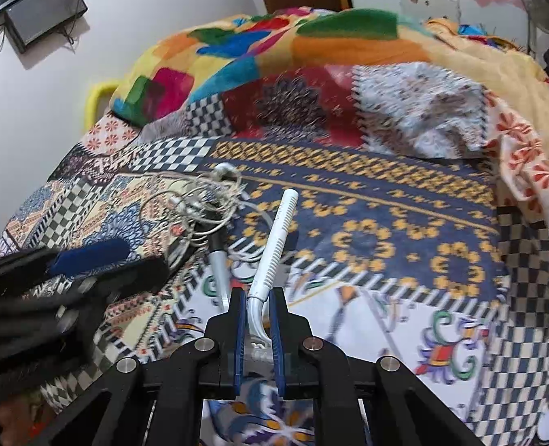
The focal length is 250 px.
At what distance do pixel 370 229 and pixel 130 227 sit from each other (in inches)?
8.88

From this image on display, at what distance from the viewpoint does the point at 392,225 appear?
164 millimetres

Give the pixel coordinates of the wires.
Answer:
[195, 205]

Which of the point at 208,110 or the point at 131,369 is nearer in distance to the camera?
the point at 131,369

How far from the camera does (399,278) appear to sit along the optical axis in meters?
0.140

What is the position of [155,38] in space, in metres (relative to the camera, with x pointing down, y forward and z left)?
(-1.176, 1.110, 0.704)

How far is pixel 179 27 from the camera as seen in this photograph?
1230mm

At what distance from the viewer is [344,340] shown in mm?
128

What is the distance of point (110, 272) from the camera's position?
96 millimetres

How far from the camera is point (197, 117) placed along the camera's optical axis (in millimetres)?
397

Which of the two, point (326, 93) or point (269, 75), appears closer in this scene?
point (326, 93)

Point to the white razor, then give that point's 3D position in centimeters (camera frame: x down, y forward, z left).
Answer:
(274, 241), at (1.1, 14.2, 0.0)

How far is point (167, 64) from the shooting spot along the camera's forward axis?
480 millimetres

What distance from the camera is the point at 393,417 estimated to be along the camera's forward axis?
4.5 cm

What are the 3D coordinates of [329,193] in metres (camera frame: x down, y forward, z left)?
(-0.023, 0.193, -0.044)

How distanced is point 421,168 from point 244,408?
0.223 m

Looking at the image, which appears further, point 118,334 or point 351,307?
point 118,334

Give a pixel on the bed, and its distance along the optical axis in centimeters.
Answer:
(402, 226), 16.1 centimeters

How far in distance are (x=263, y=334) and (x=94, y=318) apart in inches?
3.20

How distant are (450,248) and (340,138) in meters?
0.196
